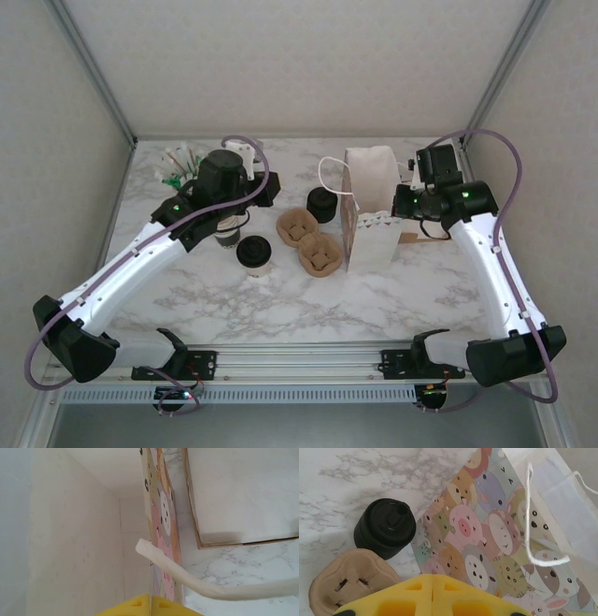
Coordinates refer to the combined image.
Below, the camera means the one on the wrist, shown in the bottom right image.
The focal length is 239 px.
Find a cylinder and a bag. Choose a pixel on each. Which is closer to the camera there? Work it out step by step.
Cylinder: at (385, 526), depth ≈ 36.4 cm
Bag: at (499, 538), depth ≈ 27.6 cm
Comparison: 27.6 < 36.4
Closer: bag
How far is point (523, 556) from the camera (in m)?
0.257
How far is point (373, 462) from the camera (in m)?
0.501
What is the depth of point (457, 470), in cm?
62.2
